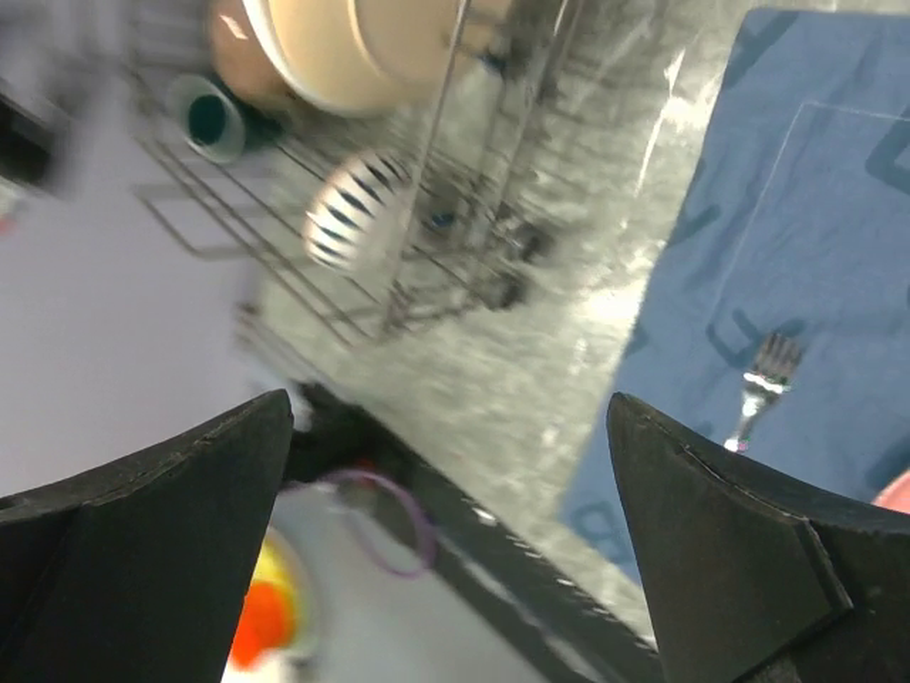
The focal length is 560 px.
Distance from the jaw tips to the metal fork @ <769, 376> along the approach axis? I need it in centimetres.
The metal fork @ <769, 376> is 13.1 centimetres ahead.

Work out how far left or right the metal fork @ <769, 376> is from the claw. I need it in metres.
It comes to 0.200 metres right.

